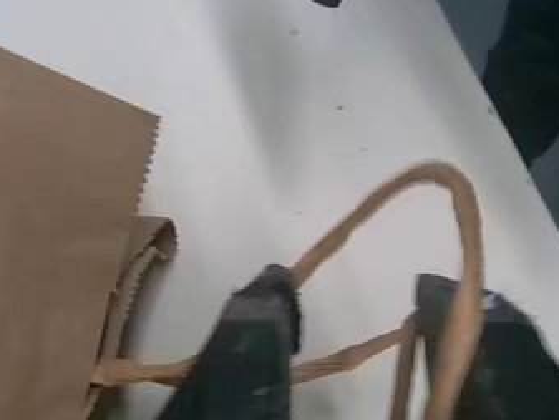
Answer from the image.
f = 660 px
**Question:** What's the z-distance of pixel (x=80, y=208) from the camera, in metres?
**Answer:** 0.128 metres from the camera.

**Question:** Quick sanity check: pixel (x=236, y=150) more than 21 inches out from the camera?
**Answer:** no

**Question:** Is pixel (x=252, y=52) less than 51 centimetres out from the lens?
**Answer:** yes

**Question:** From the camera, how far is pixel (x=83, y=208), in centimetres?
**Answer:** The camera is 12.8 centimetres from pixel (x=83, y=208).

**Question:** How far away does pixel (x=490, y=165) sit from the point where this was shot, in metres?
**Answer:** 0.206 metres or so.

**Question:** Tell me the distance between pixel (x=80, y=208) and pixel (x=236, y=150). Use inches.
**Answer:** It comes to 3.6 inches.

